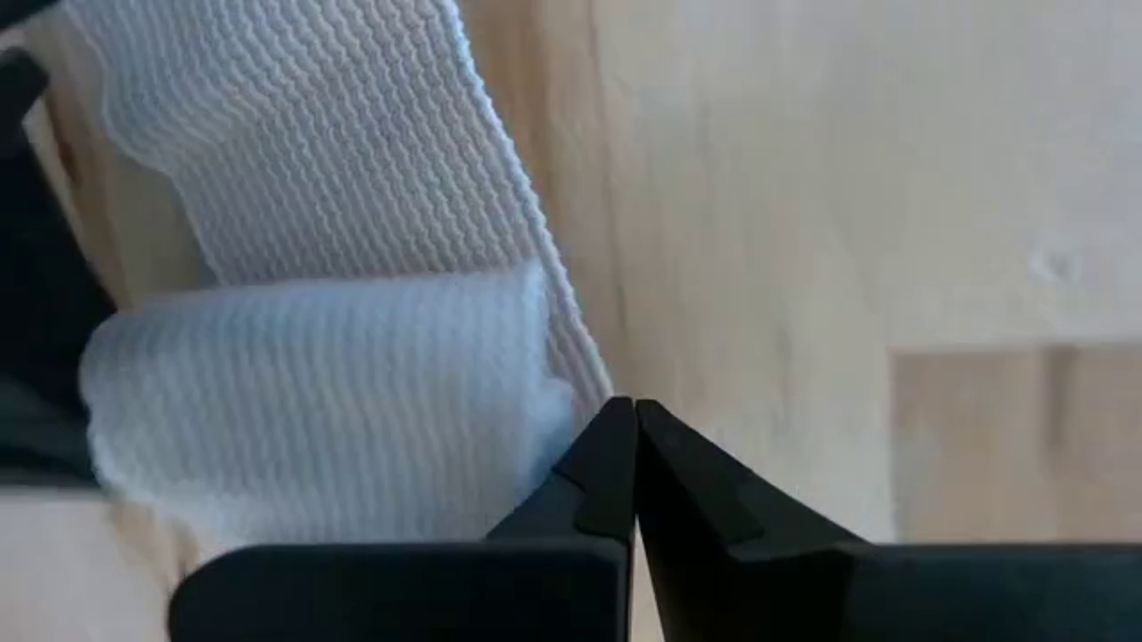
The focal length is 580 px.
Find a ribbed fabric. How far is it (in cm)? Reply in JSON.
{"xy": [339, 411], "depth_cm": 9.9}
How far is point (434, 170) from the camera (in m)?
0.11
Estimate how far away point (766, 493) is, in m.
0.07
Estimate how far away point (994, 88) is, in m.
0.09
